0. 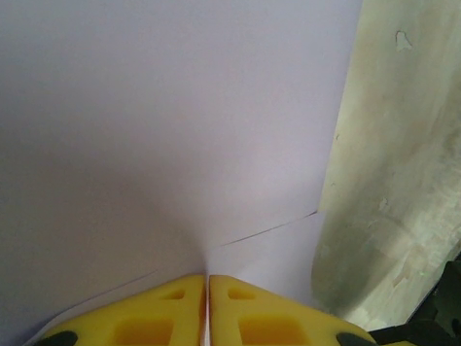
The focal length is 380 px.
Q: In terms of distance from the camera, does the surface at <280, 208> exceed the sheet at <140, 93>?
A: Yes.
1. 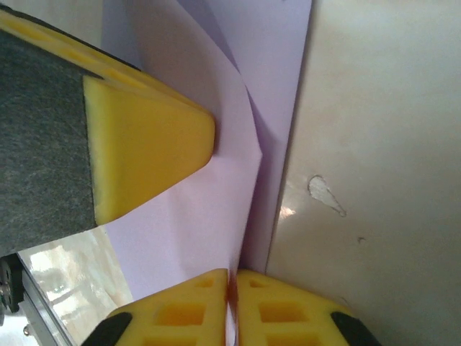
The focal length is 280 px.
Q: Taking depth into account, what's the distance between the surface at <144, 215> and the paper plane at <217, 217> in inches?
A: 1.7
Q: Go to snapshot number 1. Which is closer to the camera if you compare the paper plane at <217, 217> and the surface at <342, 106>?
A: surface at <342, 106>
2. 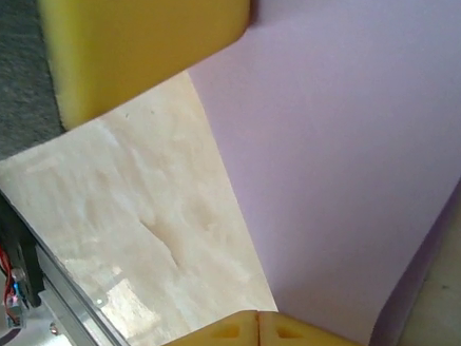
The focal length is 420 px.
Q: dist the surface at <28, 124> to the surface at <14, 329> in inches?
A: 15.3
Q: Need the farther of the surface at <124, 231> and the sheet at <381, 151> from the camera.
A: surface at <124, 231>
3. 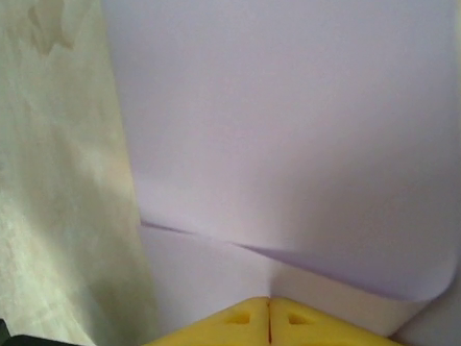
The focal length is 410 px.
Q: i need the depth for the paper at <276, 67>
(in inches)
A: 3.2
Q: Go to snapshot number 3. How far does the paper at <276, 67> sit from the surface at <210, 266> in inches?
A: 2.3
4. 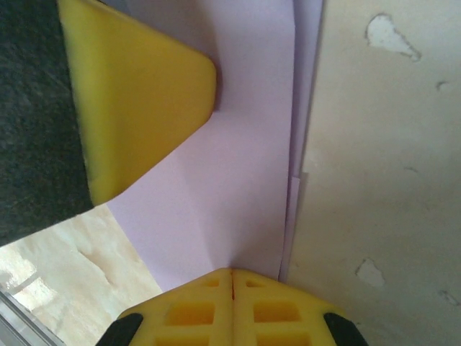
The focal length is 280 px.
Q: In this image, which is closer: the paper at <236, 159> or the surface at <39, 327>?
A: paper at <236, 159>
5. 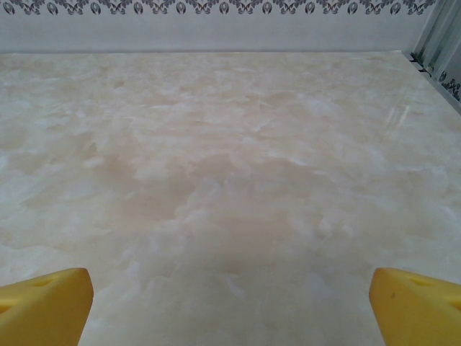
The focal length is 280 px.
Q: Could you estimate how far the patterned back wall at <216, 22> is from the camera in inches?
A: 15.7
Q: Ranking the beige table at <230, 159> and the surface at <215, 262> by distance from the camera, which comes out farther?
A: beige table at <230, 159>
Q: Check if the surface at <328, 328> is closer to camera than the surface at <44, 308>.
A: No.
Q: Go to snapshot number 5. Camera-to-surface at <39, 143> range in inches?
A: 10.3
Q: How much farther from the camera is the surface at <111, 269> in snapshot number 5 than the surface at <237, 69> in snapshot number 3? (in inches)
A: 3.5
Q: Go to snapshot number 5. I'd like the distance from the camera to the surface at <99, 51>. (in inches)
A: 15.9
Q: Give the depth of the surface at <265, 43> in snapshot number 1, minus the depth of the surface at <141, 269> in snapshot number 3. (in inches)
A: -2.8
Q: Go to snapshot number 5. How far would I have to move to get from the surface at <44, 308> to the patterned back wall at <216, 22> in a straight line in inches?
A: 16.4
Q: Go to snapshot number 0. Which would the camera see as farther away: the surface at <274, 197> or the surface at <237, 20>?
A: surface at <274, 197>
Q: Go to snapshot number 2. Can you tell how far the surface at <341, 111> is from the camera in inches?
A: 2.8
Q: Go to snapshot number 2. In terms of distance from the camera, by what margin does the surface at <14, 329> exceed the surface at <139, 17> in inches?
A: 12.5
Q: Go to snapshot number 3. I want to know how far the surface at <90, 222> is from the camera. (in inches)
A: 6.8
